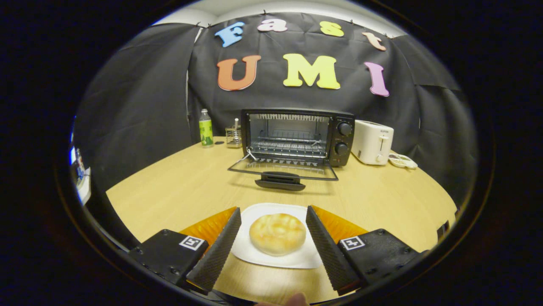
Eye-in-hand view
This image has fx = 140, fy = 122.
**Question:** At what distance from the camera does the light wooden table at x=178, y=187 appear (cm)? Answer in JSON.
**Answer:** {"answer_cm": 28.6}

**Question:** Work out how far the black toaster oven at x=297, y=137 is from the camera's viewpoint. In cm, please. Answer in JSON.
**Answer:** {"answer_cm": 53.7}

**Question:** In this picture, how far from the camera is the white plate at x=254, y=251 (cm)? Answer in JSON.
**Answer:** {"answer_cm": 14.4}

**Question:** distance from camera to the point at x=225, y=116 (cm)? Answer in JSON.
**Answer:** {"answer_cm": 77.0}

**Question:** What's the distance from my viewpoint to the round golden bun at x=277, y=233 (cm)? Answer in JSON.
**Answer:** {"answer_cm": 14.7}

**Question:** How much further from the camera does the point at x=217, y=126 appear to be than the point at x=227, y=212 (cm)? Answer in JSON.
**Answer:** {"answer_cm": 68.1}

**Question:** Can you tell how far the point at x=308, y=77 is from the camera (cm)? Answer in JSON.
**Answer:** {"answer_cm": 65.0}

